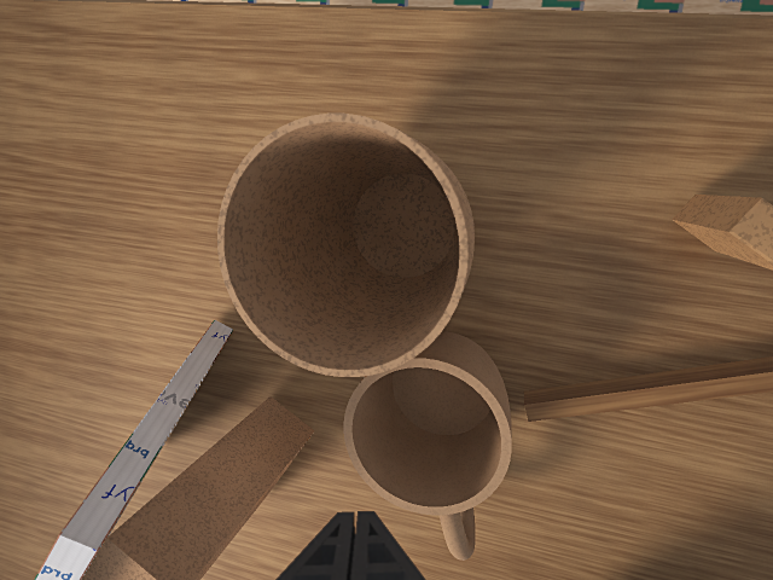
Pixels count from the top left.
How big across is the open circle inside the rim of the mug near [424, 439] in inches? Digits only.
2.5
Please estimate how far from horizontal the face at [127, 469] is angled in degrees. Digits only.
90
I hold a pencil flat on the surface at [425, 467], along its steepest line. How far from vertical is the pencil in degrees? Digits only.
5
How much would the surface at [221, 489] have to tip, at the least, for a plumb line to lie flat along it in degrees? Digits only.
0
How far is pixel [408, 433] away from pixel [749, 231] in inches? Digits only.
6.9
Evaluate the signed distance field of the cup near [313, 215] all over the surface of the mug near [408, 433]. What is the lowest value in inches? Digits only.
0.4
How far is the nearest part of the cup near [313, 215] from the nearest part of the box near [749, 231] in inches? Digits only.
3.3
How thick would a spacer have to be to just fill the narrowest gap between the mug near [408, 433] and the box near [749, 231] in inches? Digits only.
3.9
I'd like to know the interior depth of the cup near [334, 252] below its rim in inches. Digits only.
3.9
